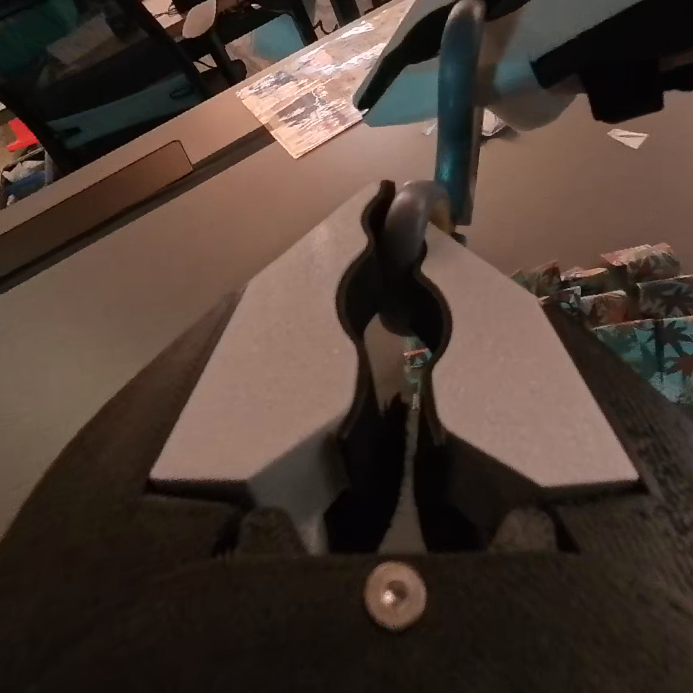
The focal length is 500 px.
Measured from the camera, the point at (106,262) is 0.496 metres away.
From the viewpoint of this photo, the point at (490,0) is 0.146 metres away.
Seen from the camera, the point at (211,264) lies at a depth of 0.436 metres.
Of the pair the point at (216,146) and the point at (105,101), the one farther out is the point at (105,101).
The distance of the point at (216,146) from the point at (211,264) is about 0.200 metres.
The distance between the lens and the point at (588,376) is 0.078 metres.
